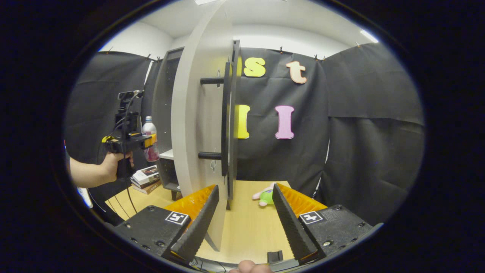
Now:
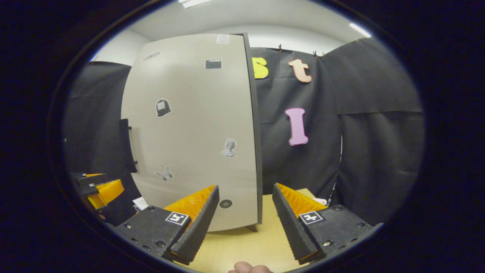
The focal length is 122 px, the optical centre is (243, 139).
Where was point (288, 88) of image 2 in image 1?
[281, 88]
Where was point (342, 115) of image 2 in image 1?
[332, 118]
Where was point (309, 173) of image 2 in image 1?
[292, 167]
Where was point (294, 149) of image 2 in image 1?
[280, 143]
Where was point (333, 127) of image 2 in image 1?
[321, 127]
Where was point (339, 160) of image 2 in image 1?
[324, 160]
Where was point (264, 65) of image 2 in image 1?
[263, 65]
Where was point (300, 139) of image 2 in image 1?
[286, 134]
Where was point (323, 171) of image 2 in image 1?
[306, 167]
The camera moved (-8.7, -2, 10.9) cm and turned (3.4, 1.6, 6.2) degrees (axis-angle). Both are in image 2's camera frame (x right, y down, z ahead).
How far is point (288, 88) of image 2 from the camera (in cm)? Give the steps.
Match in image 1: (281, 88)
Lens distortion: too large to triangulate
Estimated depth ~ 70.7 cm
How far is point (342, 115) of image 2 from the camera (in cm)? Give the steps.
Match in image 1: (332, 118)
Lens distortion: too large to triangulate
Estimated depth ~ 65.3 cm
